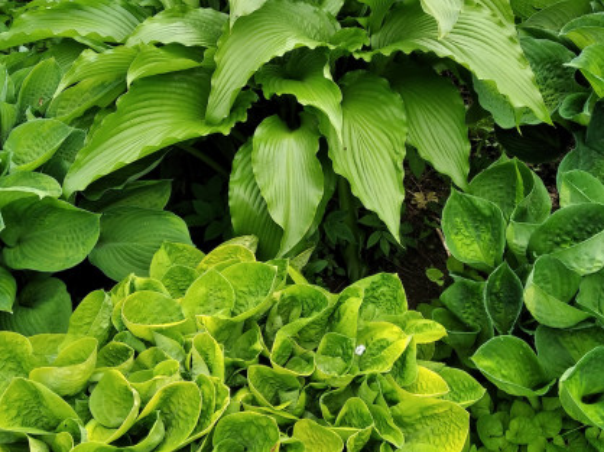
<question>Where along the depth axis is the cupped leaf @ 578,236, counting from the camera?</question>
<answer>5.3 ft.</answer>
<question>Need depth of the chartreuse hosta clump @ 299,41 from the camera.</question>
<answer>5.7 ft.</answer>
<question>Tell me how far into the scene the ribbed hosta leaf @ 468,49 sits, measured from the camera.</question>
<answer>5.8 ft.</answer>
